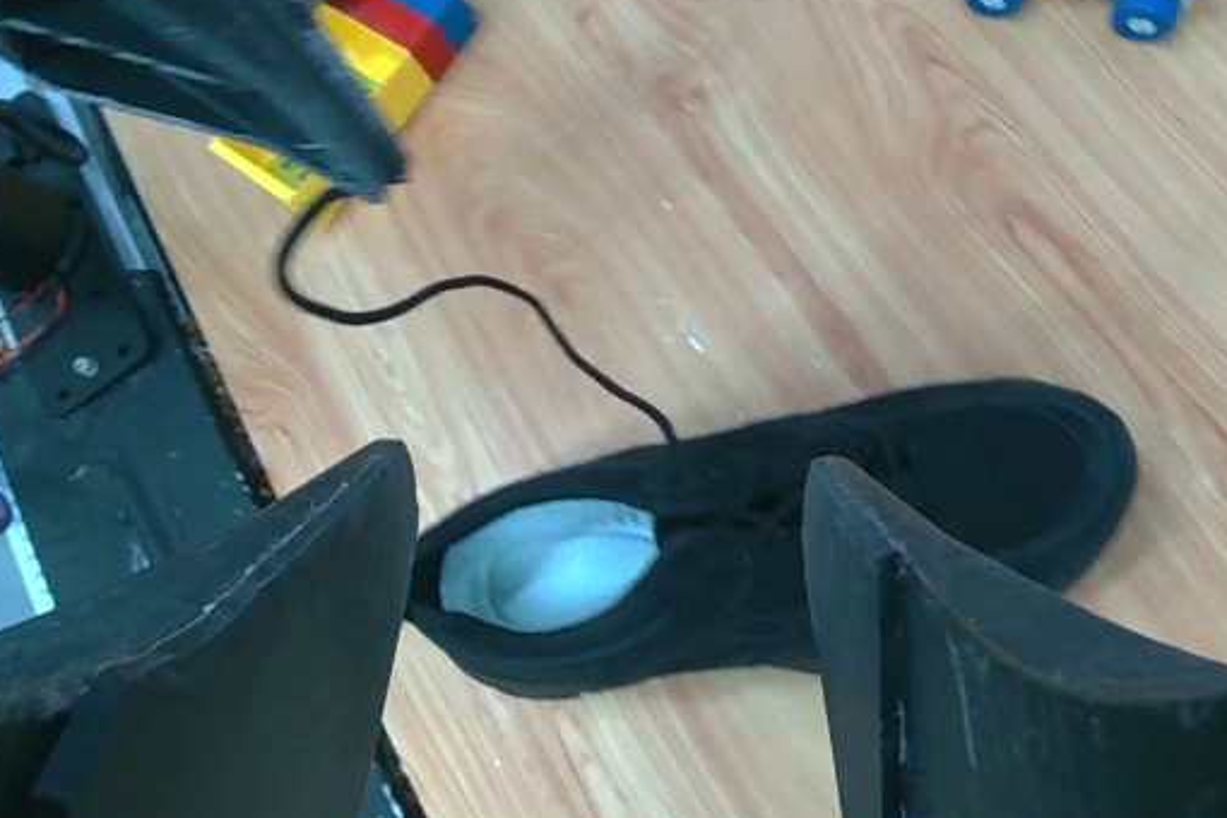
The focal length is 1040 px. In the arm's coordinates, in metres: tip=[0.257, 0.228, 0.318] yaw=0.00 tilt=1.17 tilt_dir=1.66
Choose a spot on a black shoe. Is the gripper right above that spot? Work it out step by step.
Black shoe: at (609, 576)
Going straight down, the gripper lands at: (769, 568)
Error right in the picture ~ -0.060 m
Error up in the picture ~ -0.001 m
Picture right, in the arm's axes = (cos(yaw), sin(yaw)) = (cos(0.00), sin(0.00)) = (1.000, 0.000)
Picture up, in the arm's axes = (-sin(yaw), cos(yaw)) = (0.000, 1.000)
Move = error right * picture right + error up * picture up = -0.060 * (1.000, 0.000) + (-0.001) * (0.000, 1.000) = (-0.060, -0.001) m
Target = tip + move = (0.257, 0.228) + (-0.060, -0.001) = (0.197, 0.227) m
Length of the move = sqrt((-0.060)**2 + (-0.001)**2) = 0.060 m
Lined up (within 0.02 m)? 0.060 >= 0.02, so no
